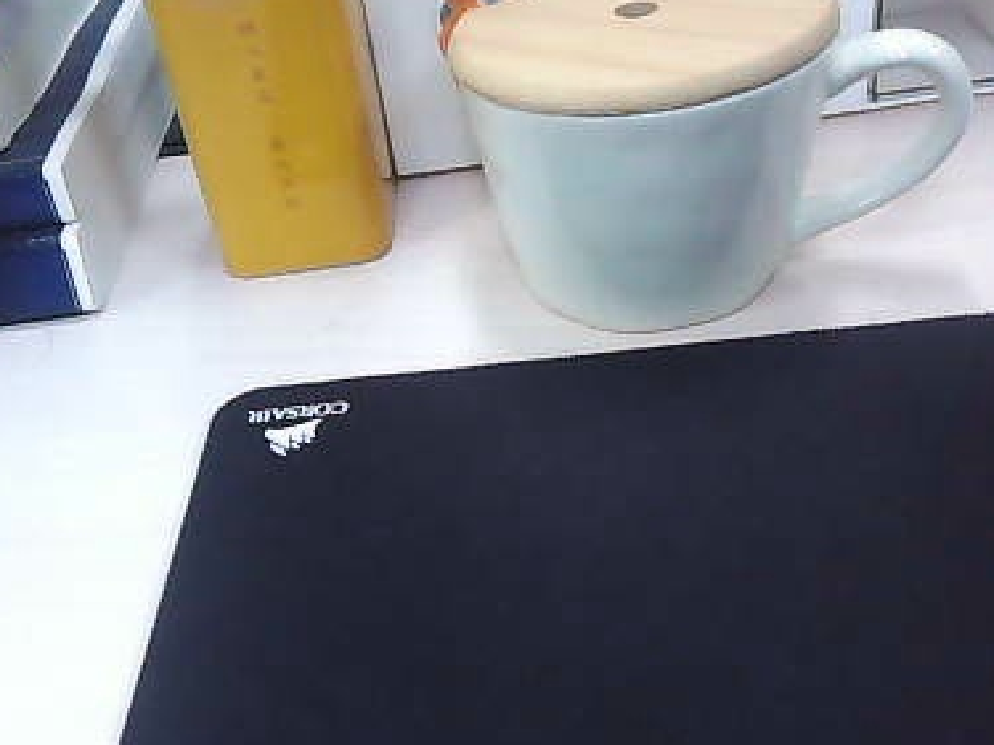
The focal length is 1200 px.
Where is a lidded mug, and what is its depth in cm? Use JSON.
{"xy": [658, 147], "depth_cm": 29.1}
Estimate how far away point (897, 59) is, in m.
0.31
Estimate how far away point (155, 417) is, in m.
0.35
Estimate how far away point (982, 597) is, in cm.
24.6
